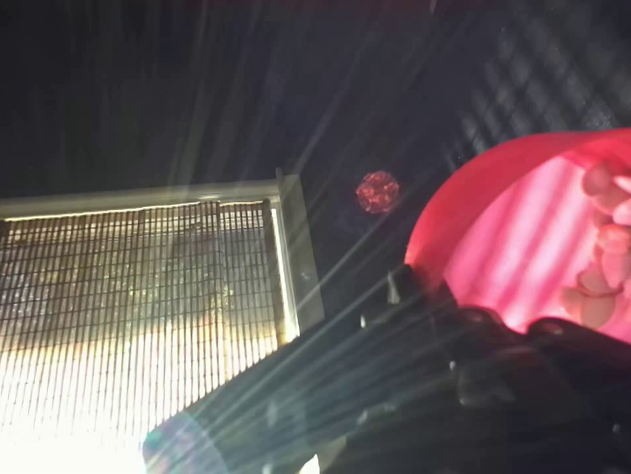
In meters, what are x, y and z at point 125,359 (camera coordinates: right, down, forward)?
(-0.561, 0.363, 1.442)

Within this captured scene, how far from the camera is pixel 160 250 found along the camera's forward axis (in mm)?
1661

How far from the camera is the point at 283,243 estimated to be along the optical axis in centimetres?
168.1

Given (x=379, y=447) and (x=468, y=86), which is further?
(x=468, y=86)

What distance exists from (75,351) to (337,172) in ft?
3.08

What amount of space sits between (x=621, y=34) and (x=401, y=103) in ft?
2.11

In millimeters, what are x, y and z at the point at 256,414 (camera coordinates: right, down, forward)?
(-11, 34, 93)

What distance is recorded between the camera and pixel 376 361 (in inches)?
4.75

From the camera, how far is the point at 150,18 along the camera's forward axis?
178.3 centimetres

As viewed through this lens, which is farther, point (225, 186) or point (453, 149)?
point (225, 186)

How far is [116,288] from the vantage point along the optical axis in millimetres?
1562

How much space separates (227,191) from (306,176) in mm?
291

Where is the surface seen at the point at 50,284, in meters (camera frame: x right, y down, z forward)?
(-0.827, 0.150, 1.539)

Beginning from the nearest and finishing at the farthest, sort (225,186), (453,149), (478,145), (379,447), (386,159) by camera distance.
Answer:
(379,447), (478,145), (453,149), (386,159), (225,186)

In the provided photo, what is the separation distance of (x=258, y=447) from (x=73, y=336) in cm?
156.6

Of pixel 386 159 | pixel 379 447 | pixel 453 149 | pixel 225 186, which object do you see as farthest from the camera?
pixel 225 186

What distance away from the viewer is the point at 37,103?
69.84 inches

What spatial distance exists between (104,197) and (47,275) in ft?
1.05

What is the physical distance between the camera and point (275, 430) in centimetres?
9.6

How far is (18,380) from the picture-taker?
1.38 meters

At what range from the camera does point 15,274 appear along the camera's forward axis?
1.54 metres

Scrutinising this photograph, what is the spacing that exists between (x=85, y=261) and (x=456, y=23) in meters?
1.35

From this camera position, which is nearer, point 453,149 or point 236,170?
point 453,149
